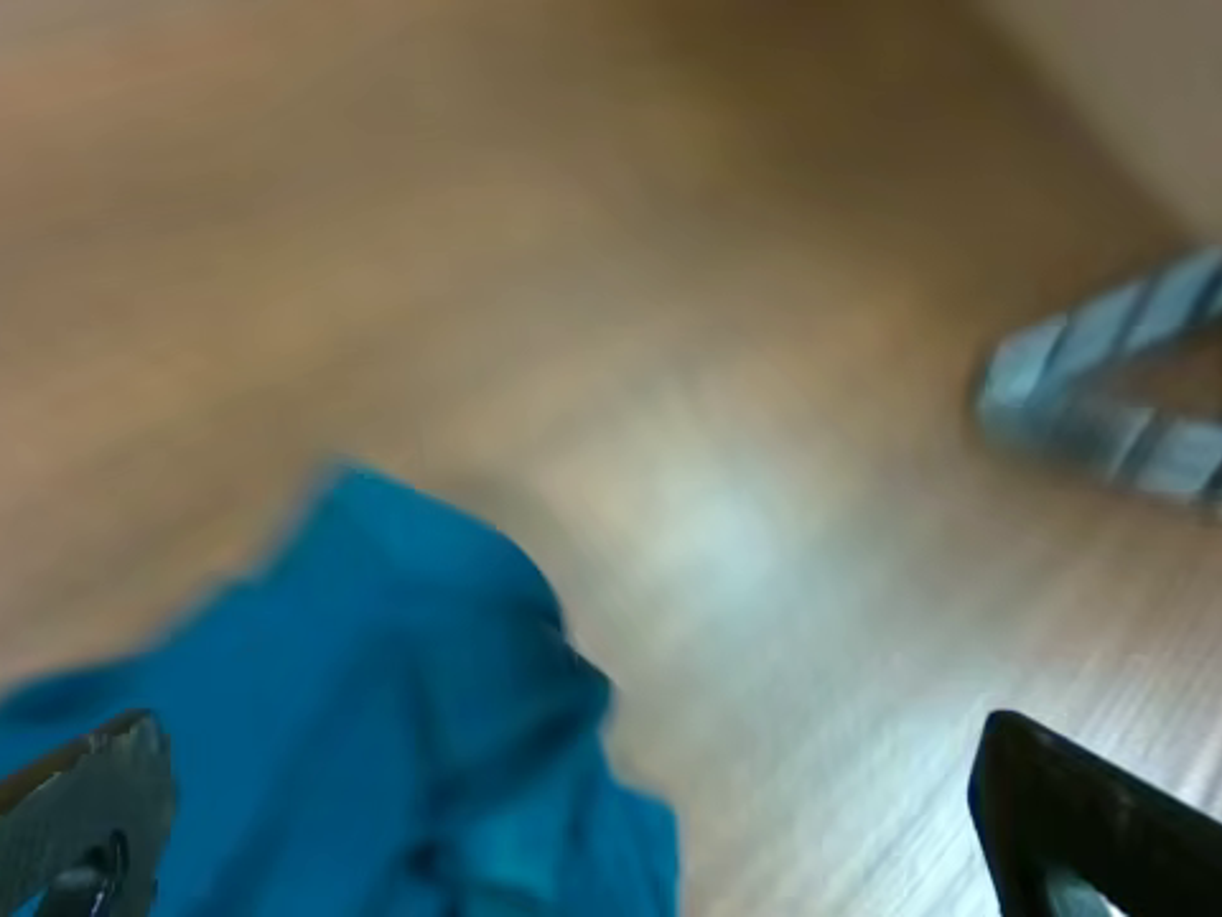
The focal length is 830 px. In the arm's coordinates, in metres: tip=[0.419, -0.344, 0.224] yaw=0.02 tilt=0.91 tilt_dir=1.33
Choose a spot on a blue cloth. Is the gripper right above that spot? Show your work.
Blue cloth: at (370, 691)
Spot straight below the gripper: (376, 794)
Gap right in the picture ≈ -0.005 m
Gap up in the picture ≈ 0.036 m
Picture right, in the arm's axes = (cos(yaw), sin(yaw)) = (cos(0.02), sin(0.02)) = (1.000, 0.020)
Picture up, in the arm's axes = (-sin(yaw), cos(yaw)) = (-0.020, 1.000)
Move = gap right × picture right + gap up × picture up = -0.005 × (1.000, 0.020) + 0.036 × (-0.020, 1.000) = (-0.006, 0.036) m
Target = tip + move = (0.419, -0.344) + (-0.006, 0.036) = (0.413, -0.308) m
Distance to move = √((-0.006)² + 0.036²) = 0.036 m
Lined up (within 0.02 m)? 0.036 ≥ 0.02, so no
